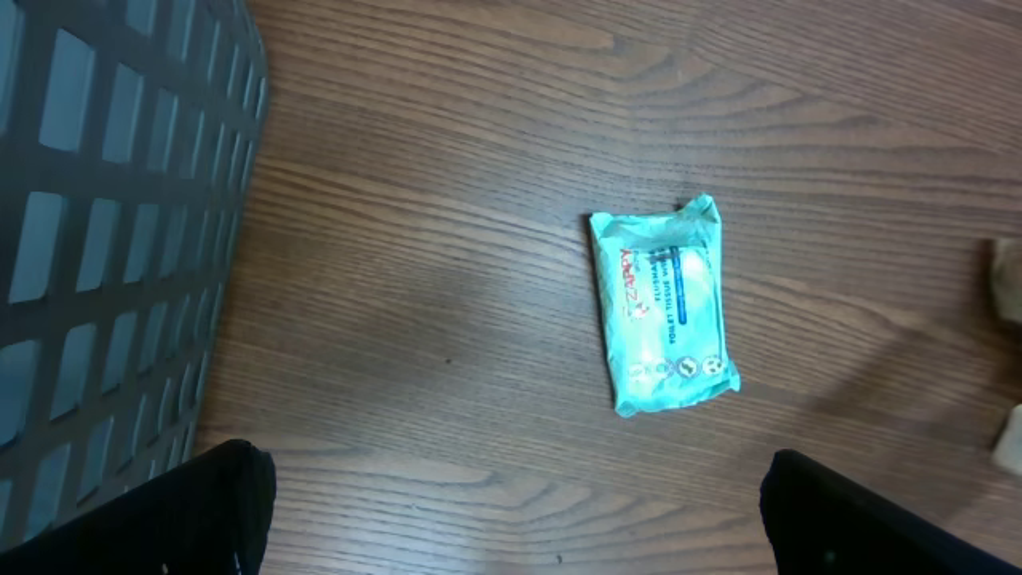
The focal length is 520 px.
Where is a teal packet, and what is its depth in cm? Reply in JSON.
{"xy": [658, 249], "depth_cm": 31.0}
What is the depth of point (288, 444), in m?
0.319
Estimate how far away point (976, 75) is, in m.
0.347
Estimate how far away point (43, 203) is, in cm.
11.8
